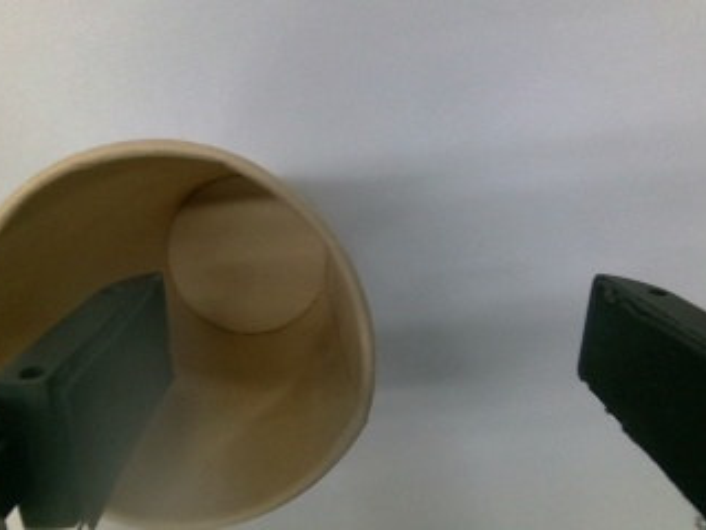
Prompt: which one is more distant the spot at pixel [137, 380] or the spot at pixel [314, 272]
Response: I'd go with the spot at pixel [314, 272].

Prompt: How far away from the viewer does the open-topped tan paper cup at [195, 330] sit? No need to be exact.
Response: It's roughly 151 mm from the lens.

Prompt: Depth estimate for the spot at pixel [369, 171], please. No need to be exact.
Response: I'd say 155 mm.

Prompt: What is the depth value of the spot at pixel [665, 175]? No need to be exact.
Response: Around 158 mm.

Prompt: Depth reading at the spot at pixel [329, 458]? No need to be exact.
Response: 86 mm, roughly.

